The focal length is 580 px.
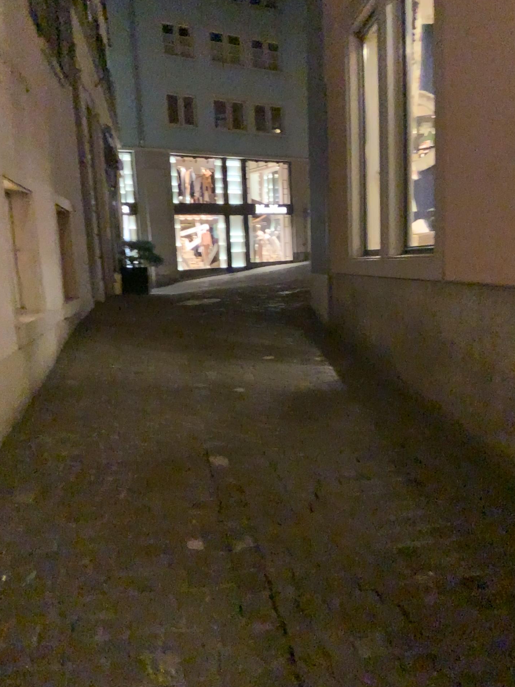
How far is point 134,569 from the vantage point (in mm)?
2230

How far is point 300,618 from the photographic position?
195 centimetres

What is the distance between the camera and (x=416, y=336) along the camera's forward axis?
3818 millimetres

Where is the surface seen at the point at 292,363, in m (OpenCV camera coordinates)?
(0.30, 0.17, 4.91)

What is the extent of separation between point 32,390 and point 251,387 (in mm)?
1599

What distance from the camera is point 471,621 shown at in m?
1.89

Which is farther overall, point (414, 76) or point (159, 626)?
point (414, 76)

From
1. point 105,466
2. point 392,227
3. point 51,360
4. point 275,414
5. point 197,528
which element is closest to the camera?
point 197,528

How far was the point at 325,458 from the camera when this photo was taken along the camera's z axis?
3.13 m

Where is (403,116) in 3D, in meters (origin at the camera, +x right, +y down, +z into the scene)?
(1.10, -1.71, 4.34)

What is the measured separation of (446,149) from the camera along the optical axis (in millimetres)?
3306

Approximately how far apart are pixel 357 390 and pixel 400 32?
2.75 metres

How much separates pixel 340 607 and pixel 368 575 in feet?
0.68

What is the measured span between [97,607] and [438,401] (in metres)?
2.31

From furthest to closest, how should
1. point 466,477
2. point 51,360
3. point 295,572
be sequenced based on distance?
point 51,360 > point 466,477 > point 295,572

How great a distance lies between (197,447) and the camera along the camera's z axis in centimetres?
334

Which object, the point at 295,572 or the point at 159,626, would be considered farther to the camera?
the point at 295,572

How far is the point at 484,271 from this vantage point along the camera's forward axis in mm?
2944

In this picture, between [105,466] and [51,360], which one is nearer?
[105,466]

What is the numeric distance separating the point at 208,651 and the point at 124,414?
2.21 m

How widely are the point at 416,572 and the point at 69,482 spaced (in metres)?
1.73

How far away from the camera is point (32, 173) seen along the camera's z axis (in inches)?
180

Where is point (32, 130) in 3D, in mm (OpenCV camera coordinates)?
(-1810, -1712, 4609)
